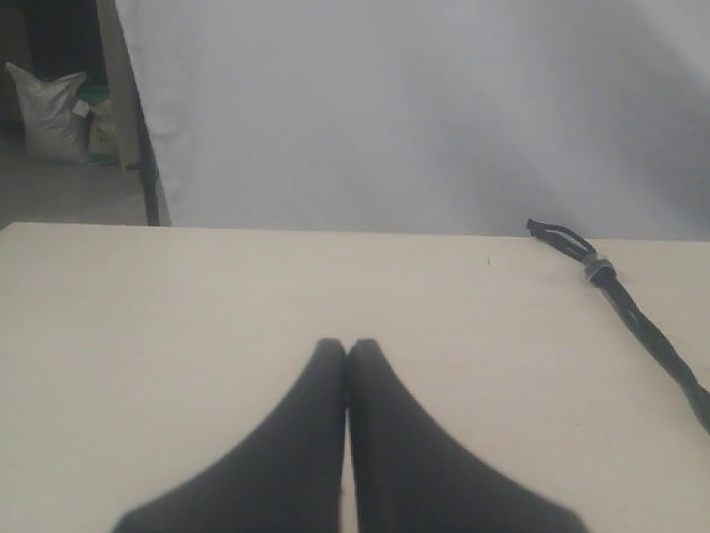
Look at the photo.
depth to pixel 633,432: 0.394 m
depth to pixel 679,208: 0.745 m
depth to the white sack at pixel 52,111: 2.674 m
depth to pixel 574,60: 0.675 m
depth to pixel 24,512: 0.322 m
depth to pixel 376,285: 0.544 m
